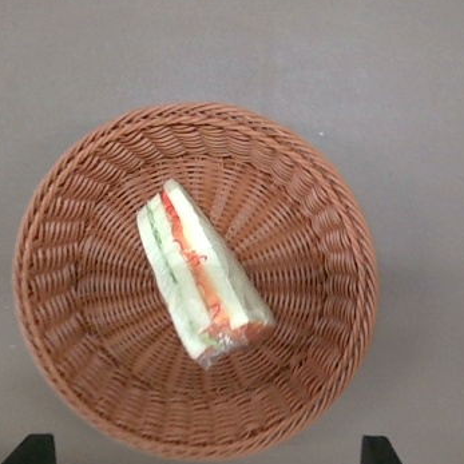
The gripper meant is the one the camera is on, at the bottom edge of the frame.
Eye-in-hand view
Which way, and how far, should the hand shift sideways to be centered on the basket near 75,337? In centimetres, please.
14.1 cm left
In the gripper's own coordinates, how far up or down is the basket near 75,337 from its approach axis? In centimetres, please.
4.9 cm down
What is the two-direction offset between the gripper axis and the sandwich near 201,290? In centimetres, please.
2.1 cm left, then 1.0 cm up
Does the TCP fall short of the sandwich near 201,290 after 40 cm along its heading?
No
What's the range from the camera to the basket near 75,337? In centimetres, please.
~45.6 cm
